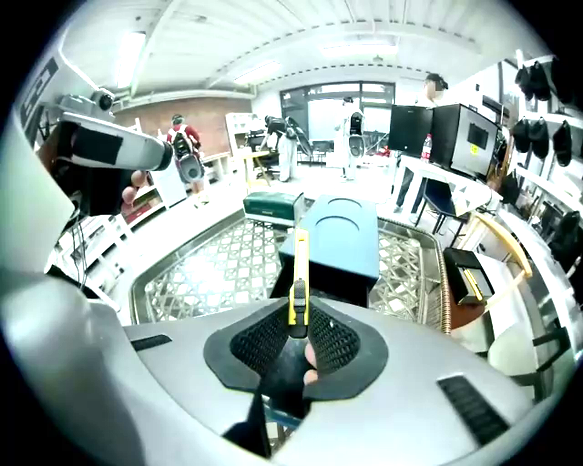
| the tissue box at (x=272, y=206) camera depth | 0.3 m |
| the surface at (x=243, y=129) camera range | 3.7 m |
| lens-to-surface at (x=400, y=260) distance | 0.3 m |
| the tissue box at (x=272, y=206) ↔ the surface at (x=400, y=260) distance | 0.3 m |
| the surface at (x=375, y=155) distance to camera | 3.2 m |
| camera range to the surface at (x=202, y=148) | 3.0 m |
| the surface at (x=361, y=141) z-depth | 2.1 m |
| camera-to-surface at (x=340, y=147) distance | 3.3 m |
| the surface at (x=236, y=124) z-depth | 3.4 m |
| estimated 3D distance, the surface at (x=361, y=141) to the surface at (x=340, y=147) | 1.4 m |
